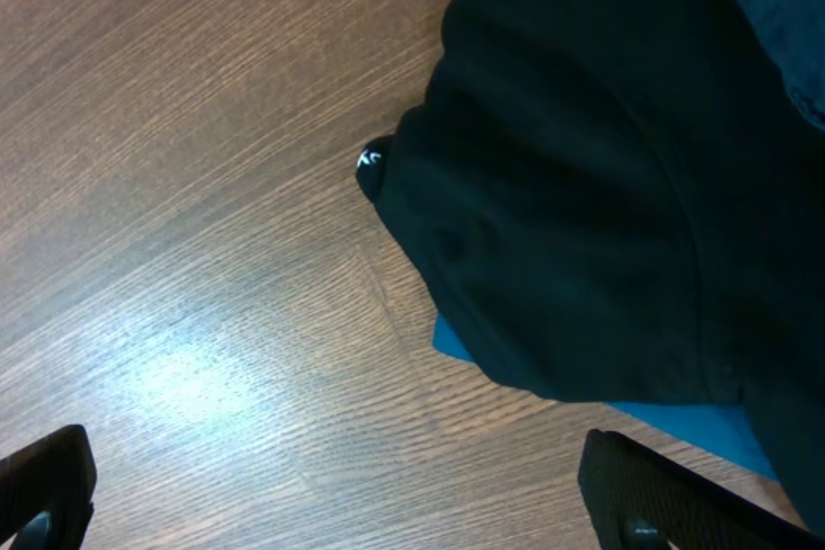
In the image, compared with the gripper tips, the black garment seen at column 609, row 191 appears higher.
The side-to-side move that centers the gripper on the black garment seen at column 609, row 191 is 9.6 centimeters right.
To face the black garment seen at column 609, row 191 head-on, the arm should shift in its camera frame up.
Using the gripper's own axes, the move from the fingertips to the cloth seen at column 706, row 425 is 13.7 centimeters right, 6.5 centimeters down and 8.0 centimeters forward.
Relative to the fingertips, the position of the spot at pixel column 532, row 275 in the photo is higher.
